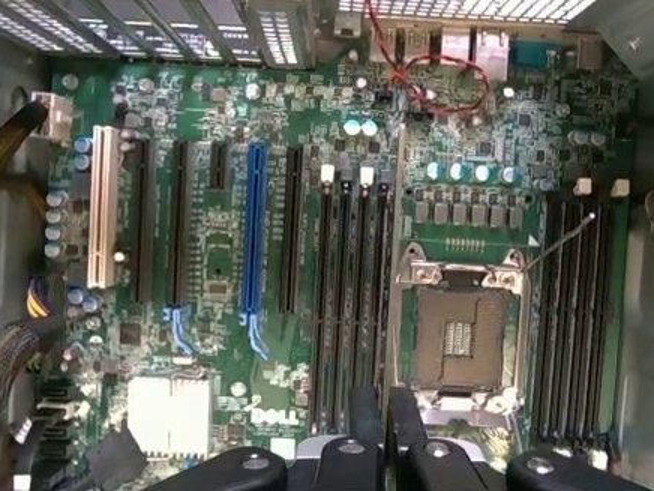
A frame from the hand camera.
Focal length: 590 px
Prompt: Distance between the processor socket located at (461,334) and the spot at pixel (24,69) please
Answer in a sentence.
Response: The processor socket located at (461,334) and the spot at pixel (24,69) are 27.1 centimeters apart.

Prompt: As seen in the photo, which lies farther from the camera: the processor socket located at (461,334) or the spot at pixel (51,3)? Answer in a sentence.
Response: Comparing how far the processor socket located at (461,334) and the spot at pixel (51,3) are from the camera, the farther is the processor socket located at (461,334).

Prompt: Any idea how far the spot at pixel (567,328) is from the spot at pixel (51,3)? Answer in a sentence.
Response: The spot at pixel (567,328) and the spot at pixel (51,3) are 29.7 centimeters apart.

Prompt: In this picture, how far from the camera is the spot at pixel (506,356)? Answer in a sentence.
Response: In camera coordinates, the spot at pixel (506,356) has a depth of 32.8 centimeters.

